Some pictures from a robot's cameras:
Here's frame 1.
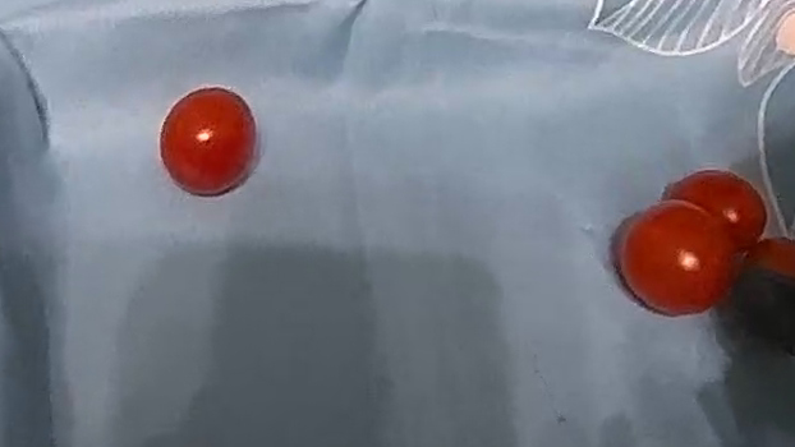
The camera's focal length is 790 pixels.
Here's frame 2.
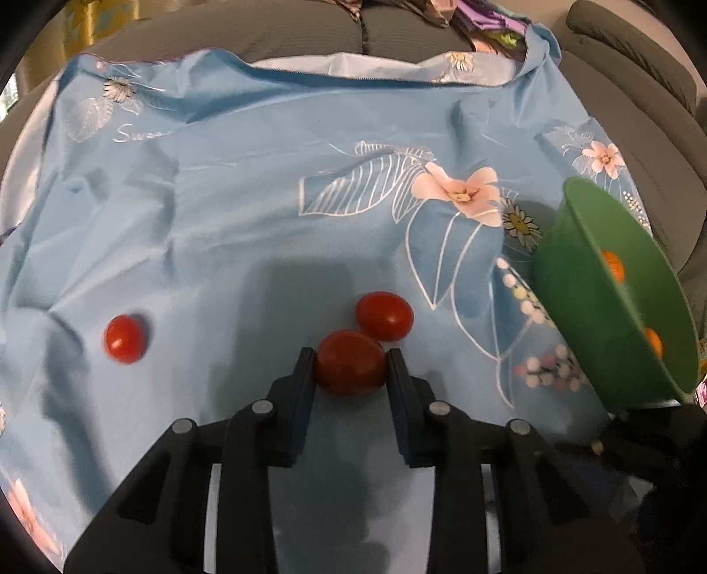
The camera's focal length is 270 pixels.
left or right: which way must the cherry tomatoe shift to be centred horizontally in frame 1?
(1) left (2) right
1

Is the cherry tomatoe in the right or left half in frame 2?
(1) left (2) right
1

